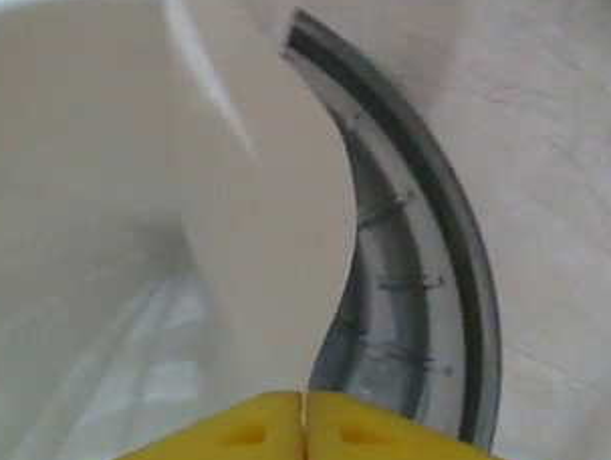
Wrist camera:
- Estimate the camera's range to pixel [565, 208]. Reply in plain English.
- Somewhere near 26.6 centimetres.
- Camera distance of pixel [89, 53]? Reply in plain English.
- I'd estimate 14.5 centimetres.
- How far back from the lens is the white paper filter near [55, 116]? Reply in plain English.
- Depth: 15.2 centimetres.
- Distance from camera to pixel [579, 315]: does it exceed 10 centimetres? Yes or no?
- yes
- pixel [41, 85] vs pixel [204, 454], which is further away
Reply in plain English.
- Pixel [41, 85], I'd say.
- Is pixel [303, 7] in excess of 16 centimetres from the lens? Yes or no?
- yes
